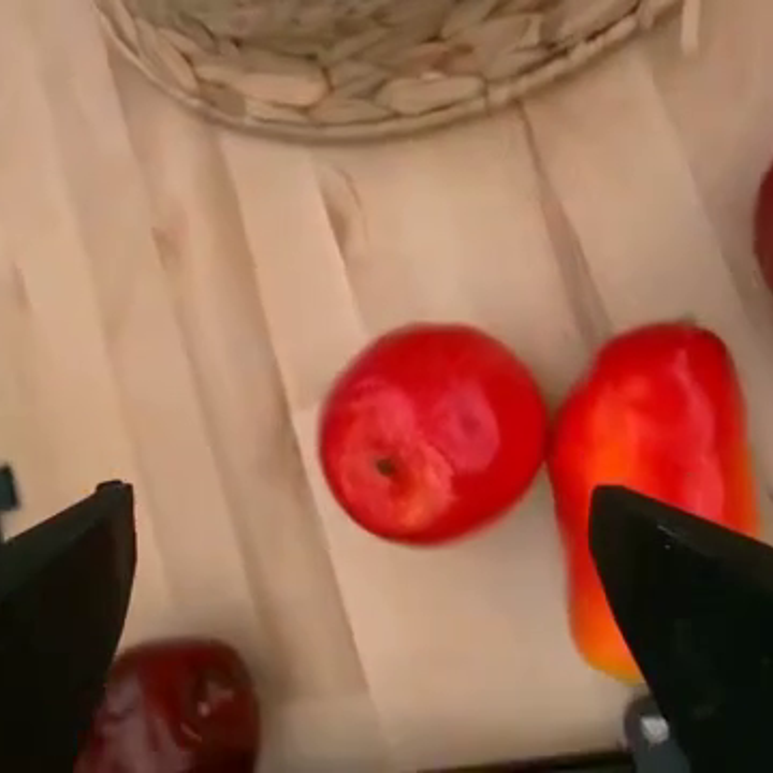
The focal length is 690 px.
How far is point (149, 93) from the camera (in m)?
0.35
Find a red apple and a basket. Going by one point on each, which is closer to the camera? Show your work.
Red apple: pixel (434, 411), depth ≈ 22.3 cm
Basket: pixel (297, 67), depth ≈ 30.3 cm
Comparison: 22.3 < 30.3
Closer to the camera: red apple
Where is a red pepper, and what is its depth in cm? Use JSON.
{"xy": [177, 720], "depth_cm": 27.2}
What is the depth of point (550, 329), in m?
0.27
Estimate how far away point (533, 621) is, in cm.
27.4
